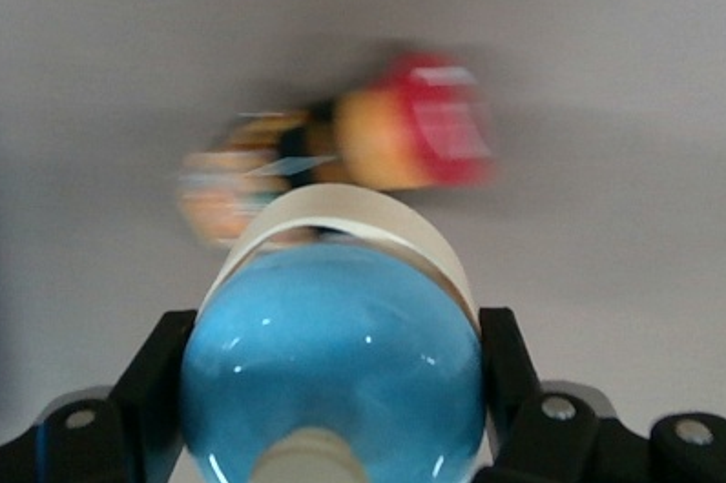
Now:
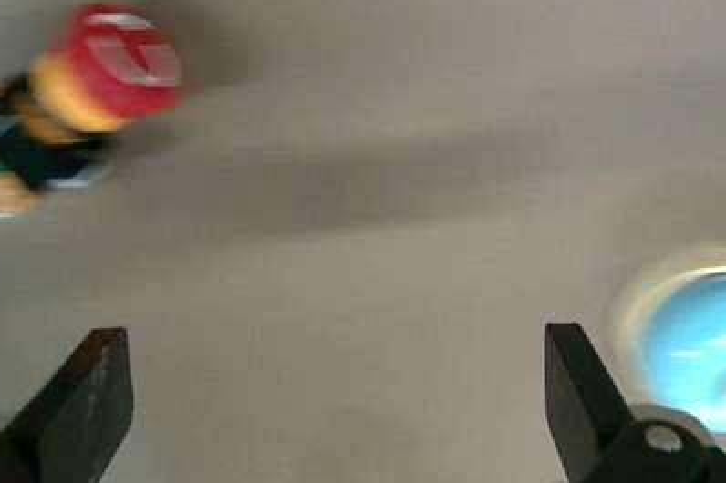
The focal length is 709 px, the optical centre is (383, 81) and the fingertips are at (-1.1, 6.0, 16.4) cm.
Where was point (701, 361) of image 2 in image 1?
out of view
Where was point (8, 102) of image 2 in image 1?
[304, 140]
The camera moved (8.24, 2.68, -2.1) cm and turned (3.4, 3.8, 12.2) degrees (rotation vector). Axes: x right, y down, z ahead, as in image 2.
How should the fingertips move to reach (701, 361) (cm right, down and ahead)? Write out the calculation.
Match in image 1: out of view, so can't triangulate
Depth ≈ 23.6 cm
Right of the camera ≈ 10.7 cm
Down from the camera ≈ 9.5 cm
From the fingertips = (right, down, depth) - fingertips = (10.7, 9.5, 23.6) - (-1.1, 6.0, 16.4) = (11.8, 3.5, 7.2) cm
Between the fingers? no
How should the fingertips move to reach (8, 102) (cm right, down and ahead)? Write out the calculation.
Match in image 1: (304, 140)
Lens distortion: small
Corrected for the turn = (304, 140) rotated by (-3.4, -3.8, -12.2) degrees = (275, 204)
Parallax in x = 275 - 8 = 267 px
Pixels from centre = 275 - 383 = -108 px
Depth = (focal length * move right - pixels from centre * move ahead) / parallax = (709 * 8.24 - (-108) * (-2.1)) / 267 = (5842.16 - 226.8) / 267 = 5615.36 / 267 = 21.0 cm
Right of the camera = (x - centre x) * depth / focal length = (8 - 383) * 21.0 / 709 = -11.1 cm
Down from the camera = (y - centre y) * depth / focal length = (102 - 81) * 21.0 / 709 = 0.6 cm
From the fingertips = (right, down, depth) - fingertips = (-11.1, 0.6, 21.0) - (-1.1, 6.0, 16.4) = (-10.0, -5.4, 4.6) cm
Between the fingers? no
